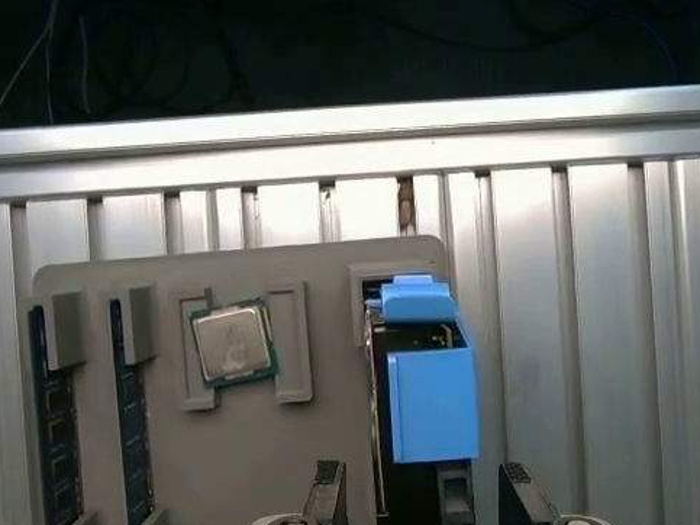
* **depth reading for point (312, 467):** 0.288m
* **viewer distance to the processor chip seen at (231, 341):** 0.277m
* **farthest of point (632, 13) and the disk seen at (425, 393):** point (632, 13)
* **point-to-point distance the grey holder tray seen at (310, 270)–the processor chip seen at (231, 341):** 0.051m
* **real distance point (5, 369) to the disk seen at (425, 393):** 0.259m
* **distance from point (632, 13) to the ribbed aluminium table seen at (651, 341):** 1.015m
